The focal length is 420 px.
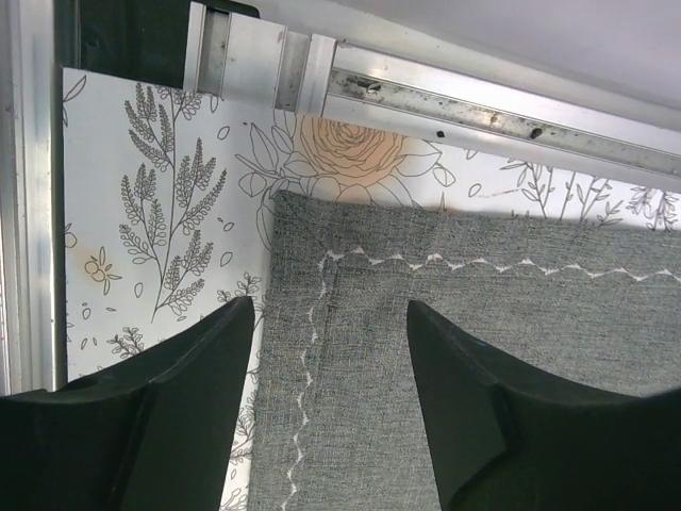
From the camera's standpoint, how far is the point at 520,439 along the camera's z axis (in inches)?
2.40

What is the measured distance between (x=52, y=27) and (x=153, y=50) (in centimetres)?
3.1

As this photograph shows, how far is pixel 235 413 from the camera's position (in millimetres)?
130

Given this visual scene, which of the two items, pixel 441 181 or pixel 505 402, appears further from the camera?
pixel 441 181

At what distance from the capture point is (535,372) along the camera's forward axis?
0.084 meters

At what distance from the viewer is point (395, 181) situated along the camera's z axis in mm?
162

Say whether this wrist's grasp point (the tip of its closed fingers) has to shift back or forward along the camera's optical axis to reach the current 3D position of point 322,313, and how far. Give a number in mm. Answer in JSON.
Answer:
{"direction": "forward", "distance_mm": 27}

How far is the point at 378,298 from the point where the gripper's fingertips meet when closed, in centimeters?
3.6

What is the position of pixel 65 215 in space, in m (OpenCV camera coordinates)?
(-0.097, -0.016, 0.151)

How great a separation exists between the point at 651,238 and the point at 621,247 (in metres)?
0.014

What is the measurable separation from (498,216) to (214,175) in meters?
0.114

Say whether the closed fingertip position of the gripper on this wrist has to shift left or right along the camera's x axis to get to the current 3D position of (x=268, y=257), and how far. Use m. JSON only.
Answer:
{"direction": "left", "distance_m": 0.024}

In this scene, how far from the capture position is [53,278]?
0.528 feet

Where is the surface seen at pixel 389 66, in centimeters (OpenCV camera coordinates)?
(2.3, -7.6, 16.4)

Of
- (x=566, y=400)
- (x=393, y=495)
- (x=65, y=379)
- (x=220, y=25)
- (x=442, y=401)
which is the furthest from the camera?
(x=393, y=495)

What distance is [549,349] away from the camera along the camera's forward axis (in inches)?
7.76

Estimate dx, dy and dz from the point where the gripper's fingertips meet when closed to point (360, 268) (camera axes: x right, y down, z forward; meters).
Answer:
(0.013, -0.014, 0.022)

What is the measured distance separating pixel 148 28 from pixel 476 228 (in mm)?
146

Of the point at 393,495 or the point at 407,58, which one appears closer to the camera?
the point at 407,58

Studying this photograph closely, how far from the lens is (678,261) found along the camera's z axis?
188 mm

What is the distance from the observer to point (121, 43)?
0.492 feet

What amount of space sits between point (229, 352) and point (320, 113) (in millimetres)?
99

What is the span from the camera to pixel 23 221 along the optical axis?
150 millimetres

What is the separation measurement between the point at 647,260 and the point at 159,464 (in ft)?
0.688

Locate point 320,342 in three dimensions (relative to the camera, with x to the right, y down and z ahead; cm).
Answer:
(-0.5, 3.6, 18.1)

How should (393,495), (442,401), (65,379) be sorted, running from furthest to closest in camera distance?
1. (393,495)
2. (65,379)
3. (442,401)

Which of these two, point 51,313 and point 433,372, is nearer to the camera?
point 433,372
